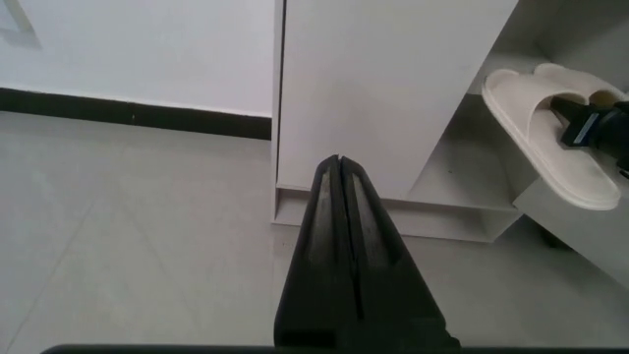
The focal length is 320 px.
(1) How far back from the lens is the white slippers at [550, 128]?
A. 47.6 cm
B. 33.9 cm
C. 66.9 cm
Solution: B
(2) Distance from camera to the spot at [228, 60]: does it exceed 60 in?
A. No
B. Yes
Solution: A
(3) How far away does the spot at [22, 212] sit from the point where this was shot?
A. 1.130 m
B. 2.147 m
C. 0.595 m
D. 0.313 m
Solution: C
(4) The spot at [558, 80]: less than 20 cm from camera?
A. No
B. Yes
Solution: A
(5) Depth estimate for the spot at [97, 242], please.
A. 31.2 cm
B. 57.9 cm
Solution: B
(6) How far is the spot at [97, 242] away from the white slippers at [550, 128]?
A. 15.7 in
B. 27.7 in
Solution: B
